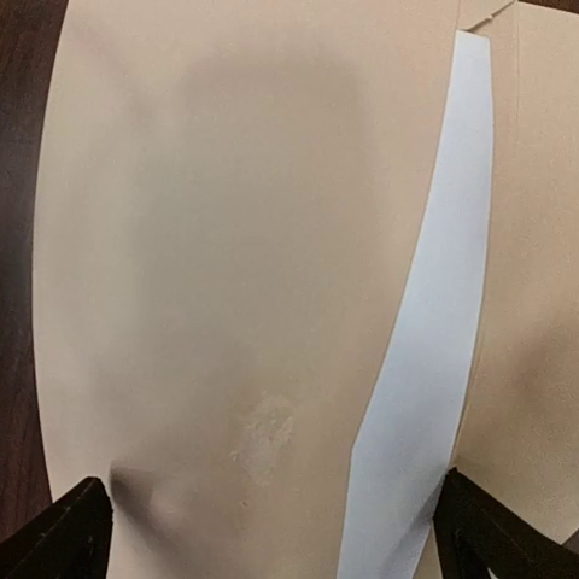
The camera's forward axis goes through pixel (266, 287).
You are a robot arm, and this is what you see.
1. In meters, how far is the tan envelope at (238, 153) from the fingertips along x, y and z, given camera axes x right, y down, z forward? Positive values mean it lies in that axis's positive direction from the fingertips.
-0.007, -0.082, -0.011
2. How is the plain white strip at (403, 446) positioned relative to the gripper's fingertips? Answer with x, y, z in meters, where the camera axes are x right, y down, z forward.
0.031, -0.017, -0.004
